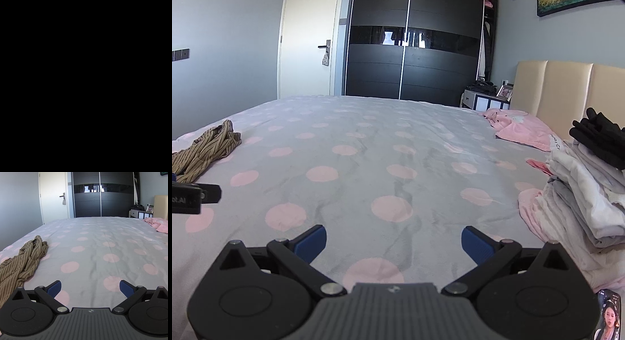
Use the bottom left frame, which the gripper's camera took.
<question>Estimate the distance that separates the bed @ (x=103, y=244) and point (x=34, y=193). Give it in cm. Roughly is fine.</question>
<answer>228 cm.</answer>
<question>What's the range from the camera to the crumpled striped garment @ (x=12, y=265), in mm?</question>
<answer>339 mm.</answer>
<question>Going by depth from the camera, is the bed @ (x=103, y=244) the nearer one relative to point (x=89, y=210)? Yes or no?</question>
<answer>Yes.</answer>
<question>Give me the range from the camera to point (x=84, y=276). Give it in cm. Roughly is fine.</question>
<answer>33 cm.</answer>
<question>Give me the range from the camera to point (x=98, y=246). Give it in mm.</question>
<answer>516 mm.</answer>
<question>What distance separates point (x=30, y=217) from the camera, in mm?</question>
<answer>1783 mm.</answer>
